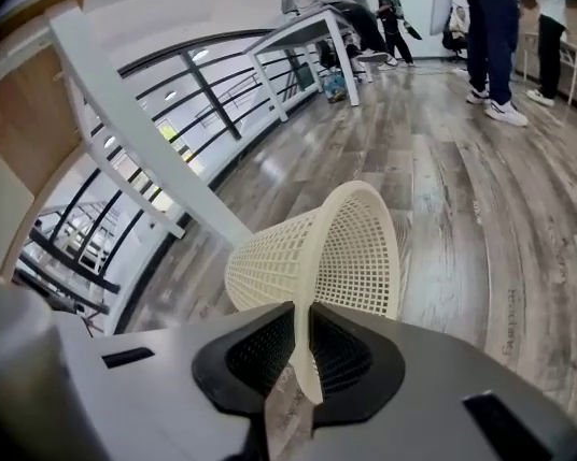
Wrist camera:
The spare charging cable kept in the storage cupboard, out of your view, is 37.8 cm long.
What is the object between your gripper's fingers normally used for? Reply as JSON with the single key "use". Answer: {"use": "holding waste paper or other rubbish"}
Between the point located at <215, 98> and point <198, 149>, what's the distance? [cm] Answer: 42.8 cm
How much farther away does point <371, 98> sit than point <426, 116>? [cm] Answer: 41.4 cm
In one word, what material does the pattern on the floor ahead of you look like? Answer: Wood
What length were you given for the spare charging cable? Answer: The spare charging cable is 37.8 cm long.
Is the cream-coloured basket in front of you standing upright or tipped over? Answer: Tipped on its side
